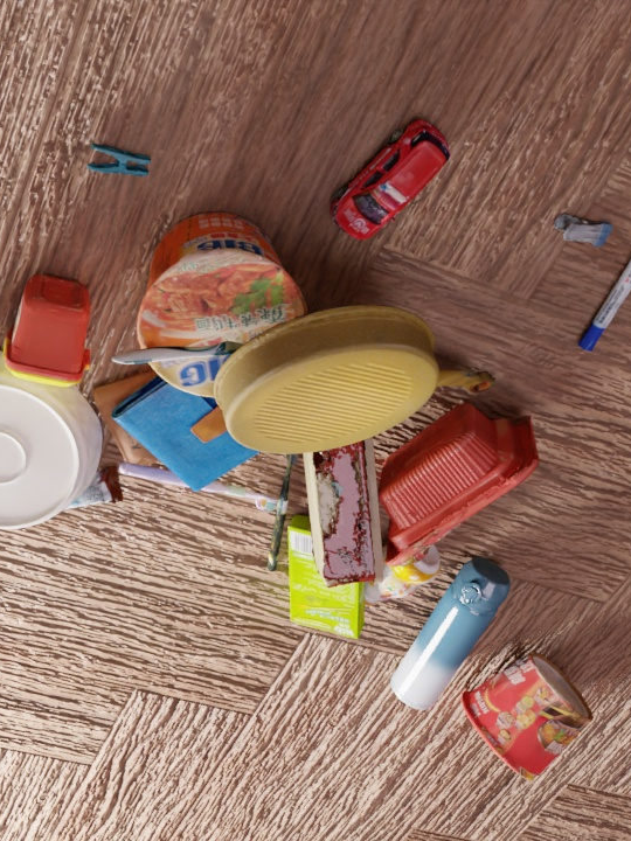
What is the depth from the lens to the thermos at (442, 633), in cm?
130.1
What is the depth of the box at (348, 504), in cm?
111.2
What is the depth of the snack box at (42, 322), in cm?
100.4
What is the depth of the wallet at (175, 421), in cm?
107.5
